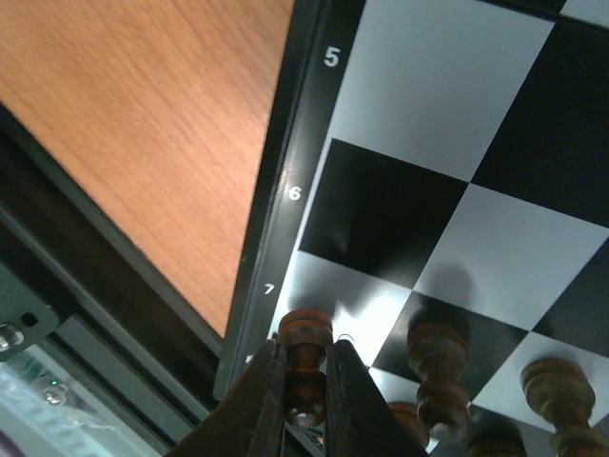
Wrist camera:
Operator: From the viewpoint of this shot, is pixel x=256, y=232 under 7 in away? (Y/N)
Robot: Y
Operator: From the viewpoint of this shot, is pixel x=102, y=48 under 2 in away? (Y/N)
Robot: N
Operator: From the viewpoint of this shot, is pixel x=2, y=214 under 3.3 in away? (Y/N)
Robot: N
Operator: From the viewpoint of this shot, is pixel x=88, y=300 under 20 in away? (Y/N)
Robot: Y
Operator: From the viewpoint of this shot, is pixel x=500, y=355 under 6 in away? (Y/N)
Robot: Y
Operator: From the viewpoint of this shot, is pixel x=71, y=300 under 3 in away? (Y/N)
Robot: N
